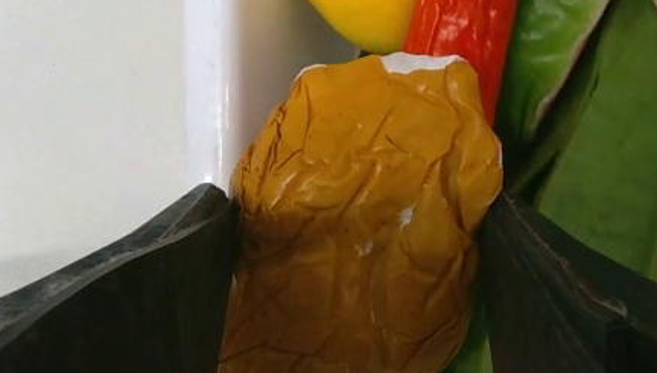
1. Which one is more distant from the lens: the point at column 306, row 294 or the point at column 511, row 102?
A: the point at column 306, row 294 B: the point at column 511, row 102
B
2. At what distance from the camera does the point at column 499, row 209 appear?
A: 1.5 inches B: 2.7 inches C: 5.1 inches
C
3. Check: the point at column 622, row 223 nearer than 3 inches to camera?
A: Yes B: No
B
